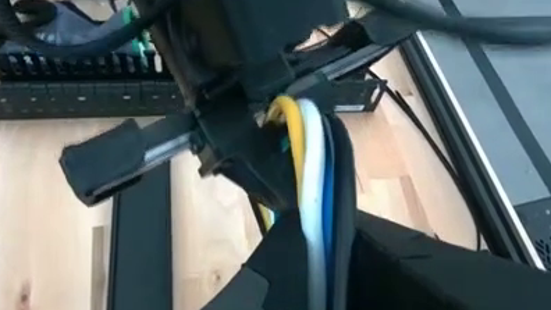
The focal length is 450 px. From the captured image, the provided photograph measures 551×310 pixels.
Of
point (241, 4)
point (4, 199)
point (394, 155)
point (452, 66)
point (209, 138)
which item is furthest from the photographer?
point (452, 66)

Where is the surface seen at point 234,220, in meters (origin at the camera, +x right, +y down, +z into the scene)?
(-0.038, 0.059, 0.410)

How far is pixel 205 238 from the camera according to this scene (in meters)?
0.397

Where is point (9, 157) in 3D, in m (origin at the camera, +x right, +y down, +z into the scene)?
(-0.250, 0.003, 0.416)

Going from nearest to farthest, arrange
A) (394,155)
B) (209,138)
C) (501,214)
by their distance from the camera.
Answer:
1. (209,138)
2. (501,214)
3. (394,155)

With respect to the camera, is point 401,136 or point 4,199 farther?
point 401,136

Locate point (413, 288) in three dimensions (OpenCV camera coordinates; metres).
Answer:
(0.019, 0.018, 0.062)

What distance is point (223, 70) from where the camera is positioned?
0.188m

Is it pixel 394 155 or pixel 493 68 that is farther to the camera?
pixel 493 68

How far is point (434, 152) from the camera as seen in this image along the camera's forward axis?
48.3 cm

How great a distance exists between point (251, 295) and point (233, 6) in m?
0.120

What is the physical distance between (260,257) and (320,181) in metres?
0.024

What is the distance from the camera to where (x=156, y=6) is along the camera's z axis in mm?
198

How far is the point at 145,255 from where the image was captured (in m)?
0.378

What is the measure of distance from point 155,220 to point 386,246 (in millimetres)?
347

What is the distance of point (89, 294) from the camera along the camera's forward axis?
0.358m

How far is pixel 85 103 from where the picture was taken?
0.434m

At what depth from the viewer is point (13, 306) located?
0.346 m

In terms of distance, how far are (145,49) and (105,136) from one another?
28.6 cm

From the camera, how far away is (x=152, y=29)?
21.3 cm

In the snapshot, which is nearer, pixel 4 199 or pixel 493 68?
pixel 4 199

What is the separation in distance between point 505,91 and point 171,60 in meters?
1.874
